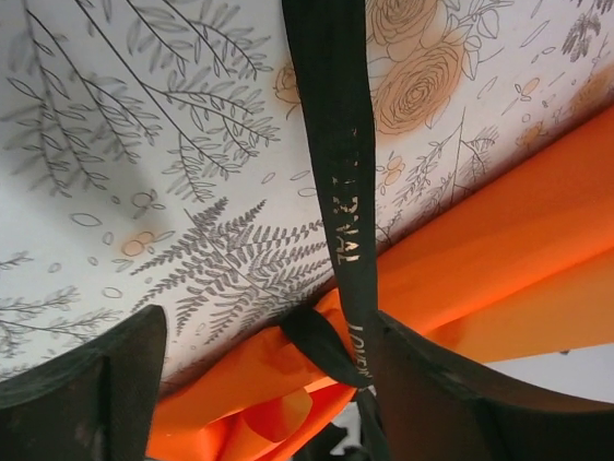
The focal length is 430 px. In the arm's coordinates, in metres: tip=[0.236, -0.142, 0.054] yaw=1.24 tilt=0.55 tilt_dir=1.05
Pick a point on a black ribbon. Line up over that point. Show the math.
Black ribbon: pixel (326, 32)
Spot straight below the gripper: (208, 227)
Gap right in the image: about 0.041 m
Gap up in the image: about 0.071 m
Image right, in the arm's axes = (cos(yaw), sin(yaw)) = (cos(1.24), sin(1.24)) = (0.325, 0.946)
Image up, in the arm's axes = (-sin(yaw), cos(yaw)) = (-0.946, 0.325)
Move = gap right * image right + gap up * image up = 0.041 * (0.325, 0.946) + 0.071 * (-0.946, 0.325) = (-0.054, 0.062) m
New position = tip + move = (0.236, -0.142) + (-0.054, 0.062) = (0.182, -0.080) m
Distance to move = sqrt((-0.054)^2 + 0.062^2) = 0.082 m
Lined up already (within 0.02 m)? 0.082 >= 0.02, so no
